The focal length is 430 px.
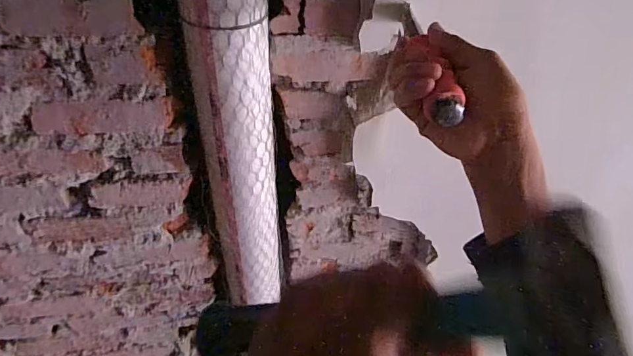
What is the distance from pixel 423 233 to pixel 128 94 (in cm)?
48.7

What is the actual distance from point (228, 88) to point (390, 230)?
1.249ft

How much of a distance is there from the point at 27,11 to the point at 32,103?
0.350 feet

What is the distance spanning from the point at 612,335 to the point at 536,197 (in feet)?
7.04

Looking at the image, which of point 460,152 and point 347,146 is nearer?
point 460,152

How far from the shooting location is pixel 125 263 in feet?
2.23

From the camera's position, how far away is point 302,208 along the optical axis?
26.33 inches

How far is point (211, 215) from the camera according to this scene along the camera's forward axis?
0.65 meters

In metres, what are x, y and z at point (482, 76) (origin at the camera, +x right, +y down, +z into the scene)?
(0.132, -0.080, 0.329)

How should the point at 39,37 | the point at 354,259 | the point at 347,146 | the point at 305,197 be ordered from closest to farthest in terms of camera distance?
the point at 39,37, the point at 347,146, the point at 305,197, the point at 354,259

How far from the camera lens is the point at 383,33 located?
0.45m

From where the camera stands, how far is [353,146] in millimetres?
566

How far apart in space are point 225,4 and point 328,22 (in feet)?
0.38

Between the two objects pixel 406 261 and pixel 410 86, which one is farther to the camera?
pixel 406 261

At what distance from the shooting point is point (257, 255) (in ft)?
2.21

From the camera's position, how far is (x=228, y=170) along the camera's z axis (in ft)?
1.83

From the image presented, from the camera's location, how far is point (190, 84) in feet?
1.65

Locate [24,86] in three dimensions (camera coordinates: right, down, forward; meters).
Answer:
(-0.308, -0.098, 0.481)

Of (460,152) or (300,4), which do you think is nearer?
(460,152)

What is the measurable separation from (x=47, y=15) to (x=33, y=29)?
0.02m

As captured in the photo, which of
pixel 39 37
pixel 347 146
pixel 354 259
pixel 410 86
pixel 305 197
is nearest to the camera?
pixel 410 86

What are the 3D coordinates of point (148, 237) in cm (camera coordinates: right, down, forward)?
(-23.8, 8.4, 64.2)

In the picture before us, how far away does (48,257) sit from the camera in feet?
2.15
